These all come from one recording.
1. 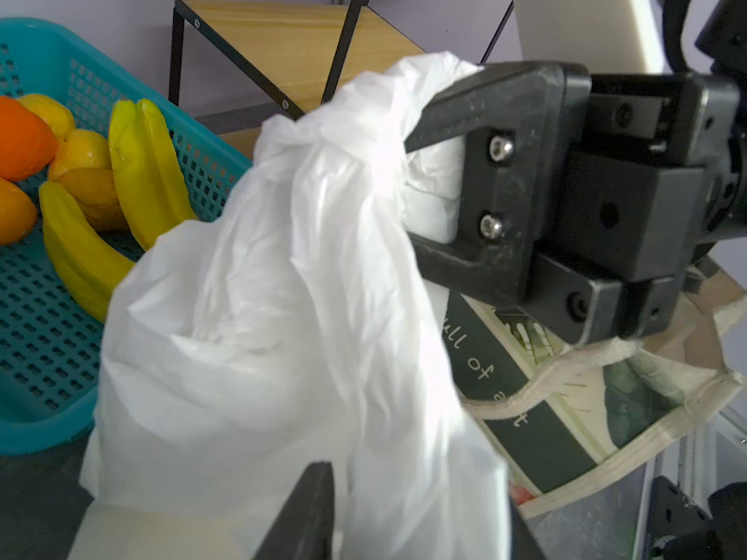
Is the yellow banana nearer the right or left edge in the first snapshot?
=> Left.
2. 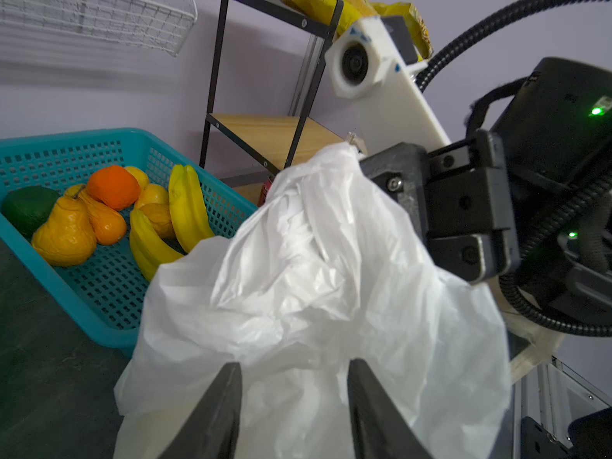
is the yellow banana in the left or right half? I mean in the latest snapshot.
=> Left.
